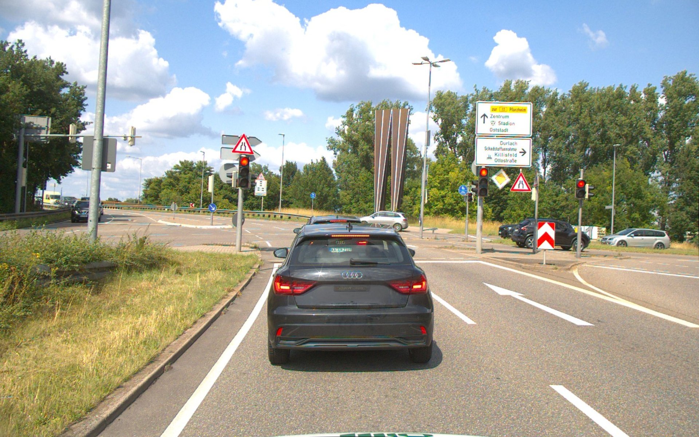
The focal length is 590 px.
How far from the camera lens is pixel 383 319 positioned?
5748 mm

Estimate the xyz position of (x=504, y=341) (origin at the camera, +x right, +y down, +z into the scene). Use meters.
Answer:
(1.84, 1.48, 7.23)

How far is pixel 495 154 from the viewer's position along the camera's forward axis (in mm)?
23532

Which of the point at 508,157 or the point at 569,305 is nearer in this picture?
the point at 569,305

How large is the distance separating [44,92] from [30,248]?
39331mm

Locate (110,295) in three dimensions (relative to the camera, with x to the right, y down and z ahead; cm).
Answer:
(-371, 117, 890)

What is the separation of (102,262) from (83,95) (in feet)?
162

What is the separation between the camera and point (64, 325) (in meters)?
6.65

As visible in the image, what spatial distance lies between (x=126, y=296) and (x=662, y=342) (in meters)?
7.47

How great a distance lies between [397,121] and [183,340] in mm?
58922

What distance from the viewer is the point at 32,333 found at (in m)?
5.96

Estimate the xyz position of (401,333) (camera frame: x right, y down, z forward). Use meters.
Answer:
(0.45, 1.09, 5.70)

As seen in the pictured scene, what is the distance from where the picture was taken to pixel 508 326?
26.8ft

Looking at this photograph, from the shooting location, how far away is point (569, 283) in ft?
43.6

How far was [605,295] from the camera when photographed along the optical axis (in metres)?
11.6

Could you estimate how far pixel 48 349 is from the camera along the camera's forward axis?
5651mm

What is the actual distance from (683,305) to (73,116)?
1793 inches

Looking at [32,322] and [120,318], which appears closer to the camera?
[32,322]

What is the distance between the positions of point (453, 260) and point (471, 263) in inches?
30.7

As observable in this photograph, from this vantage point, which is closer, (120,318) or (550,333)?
(120,318)

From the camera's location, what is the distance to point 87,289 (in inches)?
345

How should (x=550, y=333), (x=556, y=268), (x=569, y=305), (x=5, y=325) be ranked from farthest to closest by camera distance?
(x=556, y=268), (x=569, y=305), (x=550, y=333), (x=5, y=325)

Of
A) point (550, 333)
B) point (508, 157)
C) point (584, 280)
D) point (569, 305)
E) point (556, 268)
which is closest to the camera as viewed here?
point (550, 333)
